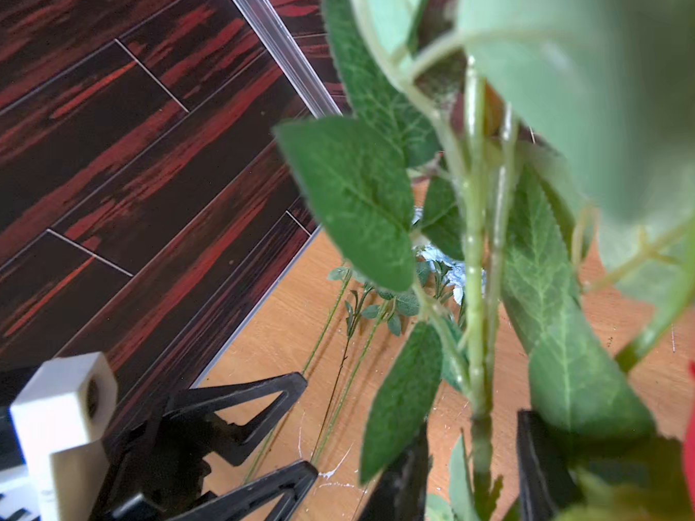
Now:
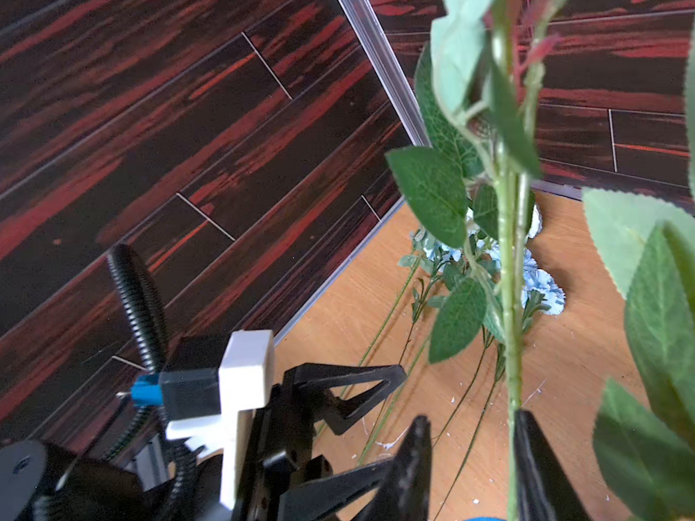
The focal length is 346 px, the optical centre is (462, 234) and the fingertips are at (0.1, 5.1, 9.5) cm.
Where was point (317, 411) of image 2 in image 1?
[205, 444]
